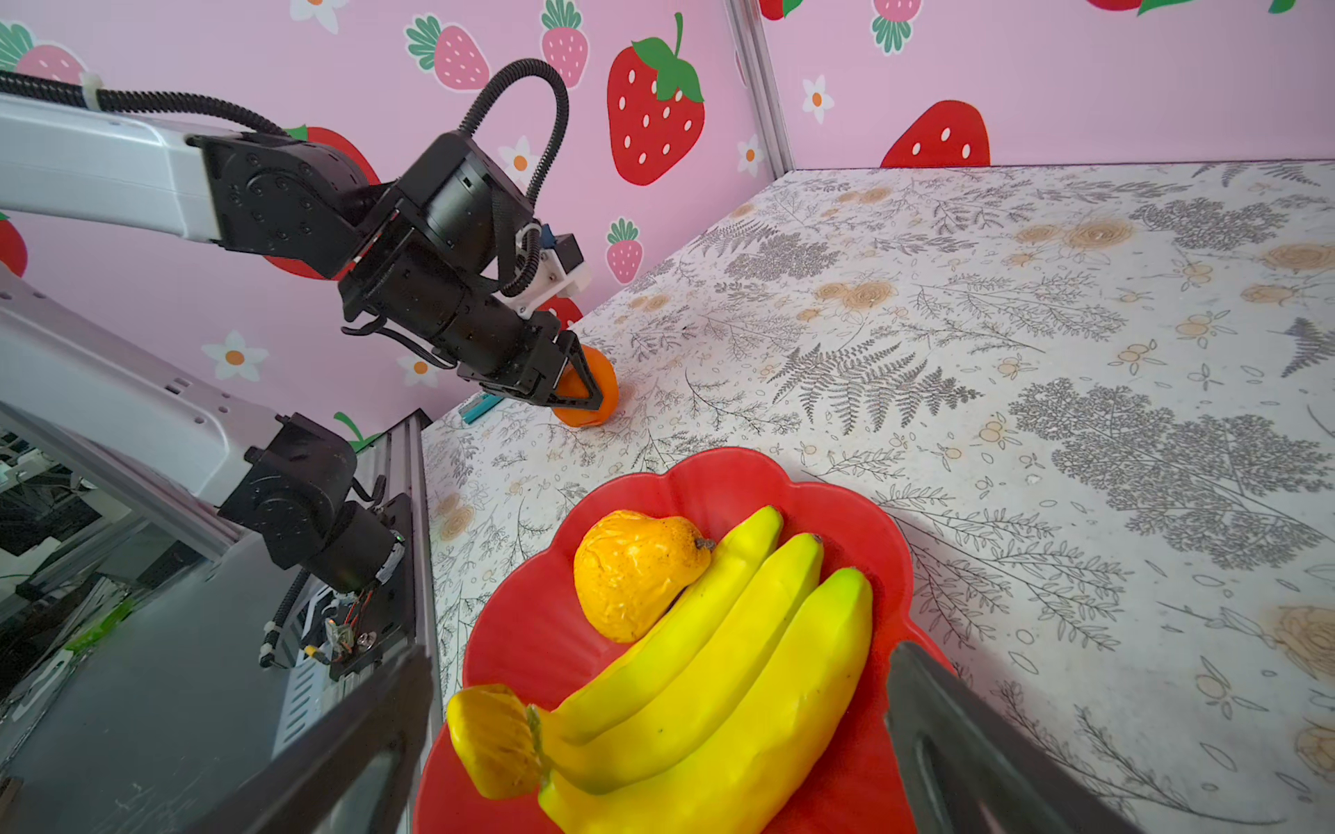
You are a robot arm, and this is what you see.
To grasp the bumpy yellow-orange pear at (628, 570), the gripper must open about 7.2cm.
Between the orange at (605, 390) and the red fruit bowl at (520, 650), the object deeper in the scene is the orange.
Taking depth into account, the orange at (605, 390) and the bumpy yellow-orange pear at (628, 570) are 22.6cm apart.
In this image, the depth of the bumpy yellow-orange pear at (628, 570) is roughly 25.0cm.
